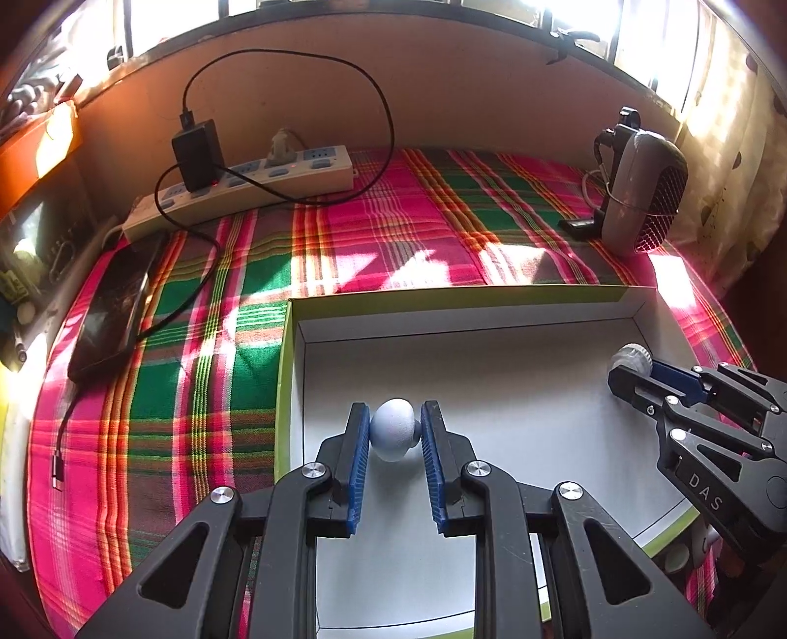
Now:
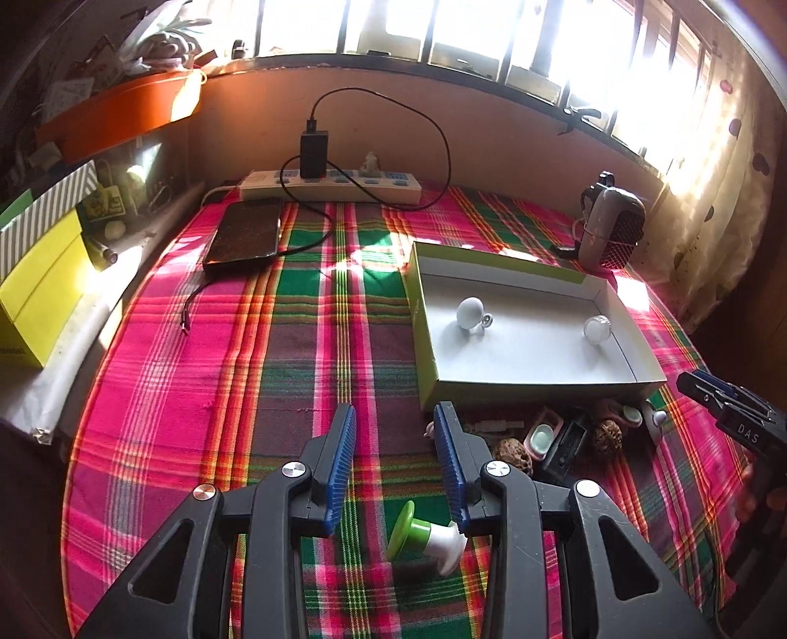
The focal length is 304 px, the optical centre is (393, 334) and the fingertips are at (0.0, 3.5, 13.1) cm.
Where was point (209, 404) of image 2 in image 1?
[100, 576]
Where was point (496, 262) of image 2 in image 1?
[457, 299]
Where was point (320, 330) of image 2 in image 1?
[176, 483]
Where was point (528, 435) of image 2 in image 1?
out of view
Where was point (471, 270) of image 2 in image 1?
[411, 320]
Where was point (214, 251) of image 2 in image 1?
[78, 349]
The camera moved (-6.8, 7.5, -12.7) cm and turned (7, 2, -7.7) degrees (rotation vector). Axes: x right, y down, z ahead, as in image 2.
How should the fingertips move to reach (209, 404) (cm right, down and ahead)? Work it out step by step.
In image 1: (100, 576)
Lens distortion: too large to triangulate
Depth by eye ≈ 16.5 cm
Right of the camera ≈ -11.8 cm
Down from the camera ≈ 4.5 cm
From the fingertips = (right, down, depth) − fingertips = (-11.8, 4.5, 16.5) − (0.0, 3.5, 13.1) = (-11.8, 1.0, 3.4) cm
Between the fingers? no
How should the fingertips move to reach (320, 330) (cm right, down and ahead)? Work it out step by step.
In image 1: (176, 483)
Lens distortion: too large to triangulate
Depth by eye ≈ 22.3 cm
Right of the camera = (x − centre x) × depth / focal length = (320 − 393) × 22.3 / 304 = -5.4 cm
Down from the camera = (y − centre y) × depth / focal length = (330 − 334) × 22.3 / 304 = -0.3 cm
From the fingertips = (right, down, depth) − fingertips = (-5.4, -0.3, 22.3) − (0.0, 3.5, 13.1) = (-5.4, -3.8, 9.2) cm
Between the fingers? no
